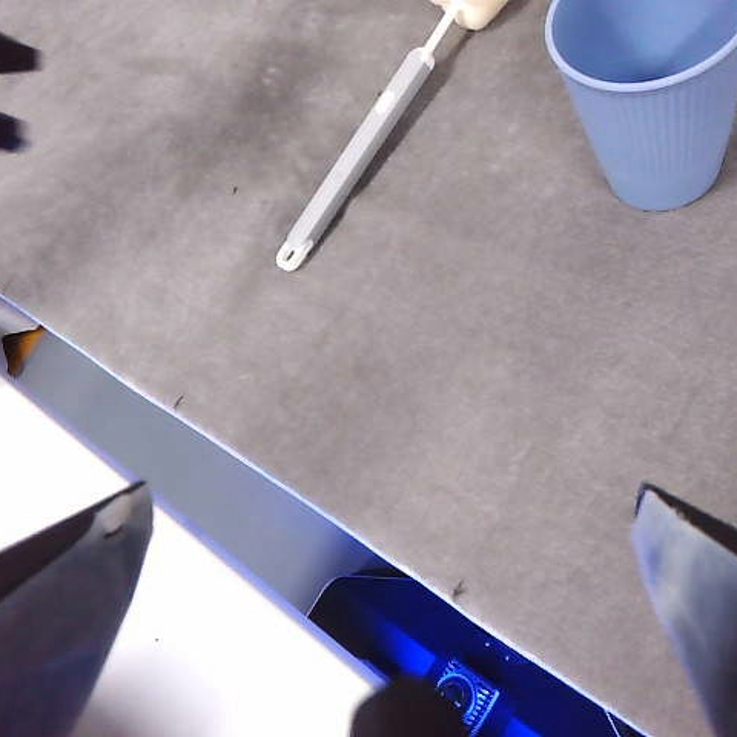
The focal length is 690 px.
What is the depth gap between the gripper fingertips and the cup near <654, 100>, along the approach direction only?
177 millimetres

How far across, left or right, is the cup near <654, 100> from the jaws?
102 millimetres to the right

Relative to the claw's center line in the wrist camera, how far up or down is the cup near <654, 100>?
71 millimetres up

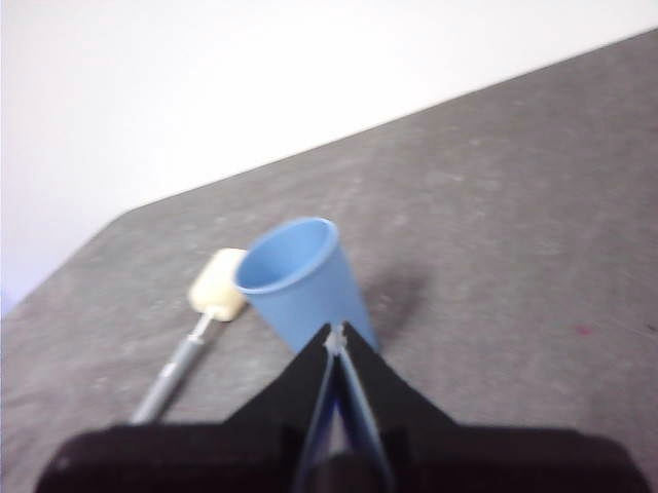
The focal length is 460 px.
What is the depth gap between the gripper fingertips and the cup near <300, 280>, along the approach direction only?
148 millimetres

How far across, left or right, is the brush near <200, 321> from the jaws?
140 millimetres to the left

